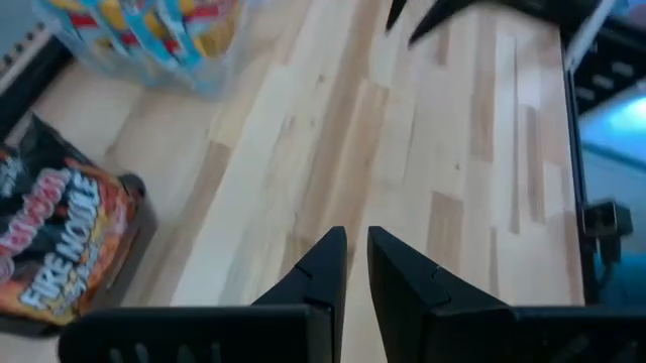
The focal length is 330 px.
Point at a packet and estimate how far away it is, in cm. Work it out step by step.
Position in the image: (68, 207)
Edges: (17, 317), (78, 151)
Apparent size = sqrt((78 - 17)^2 + (317 - 151)^2) = 177 px
Real size ≈ 12.0 cm
Depth = focal length * real size / apparent size = 330 * 12.0 / 177 = 22.4 cm
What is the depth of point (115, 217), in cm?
26.3
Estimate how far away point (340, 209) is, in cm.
40.9
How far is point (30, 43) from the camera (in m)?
0.380
